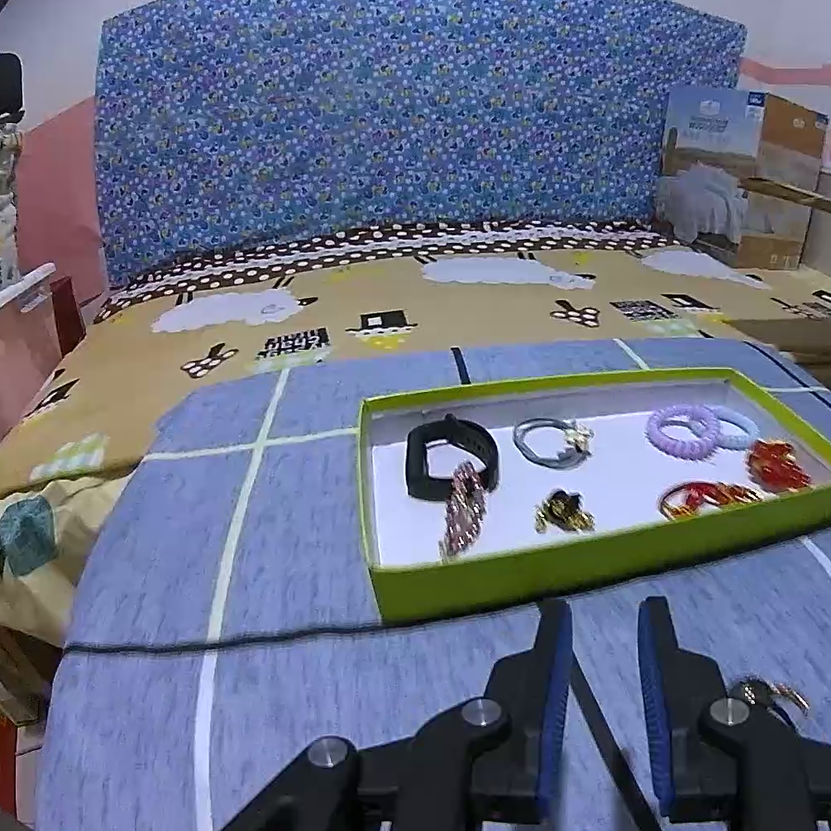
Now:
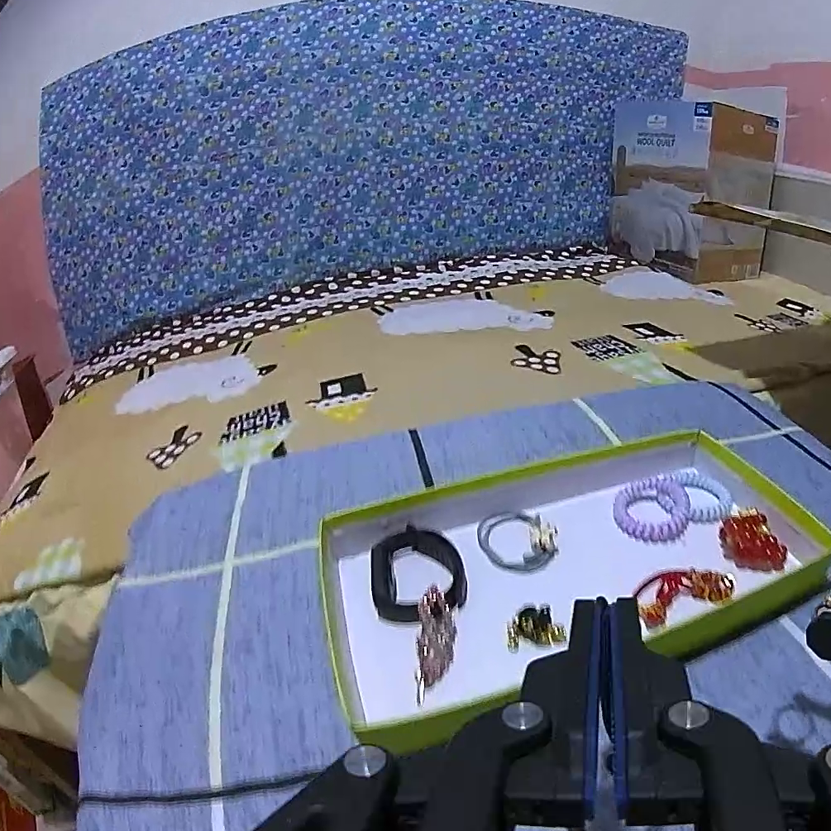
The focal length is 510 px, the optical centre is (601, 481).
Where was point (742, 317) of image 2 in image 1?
[778, 301]
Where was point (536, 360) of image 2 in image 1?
[575, 314]
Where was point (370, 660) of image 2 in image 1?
[395, 525]
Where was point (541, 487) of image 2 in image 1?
[578, 400]
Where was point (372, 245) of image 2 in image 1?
[420, 199]
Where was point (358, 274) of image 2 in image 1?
[403, 226]
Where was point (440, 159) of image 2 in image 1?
[494, 123]
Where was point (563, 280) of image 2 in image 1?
[605, 251]
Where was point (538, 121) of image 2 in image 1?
[593, 96]
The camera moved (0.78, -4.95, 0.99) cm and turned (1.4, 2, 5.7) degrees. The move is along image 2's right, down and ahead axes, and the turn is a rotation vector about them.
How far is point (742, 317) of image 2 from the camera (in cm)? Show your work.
In image 1: (778, 301)
Lens distortion: too large to triangulate
Depth ≈ 103.3 cm
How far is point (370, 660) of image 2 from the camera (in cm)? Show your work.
In image 1: (395, 525)
Lens distortion: too large to triangulate
Depth ≈ 23.1 cm
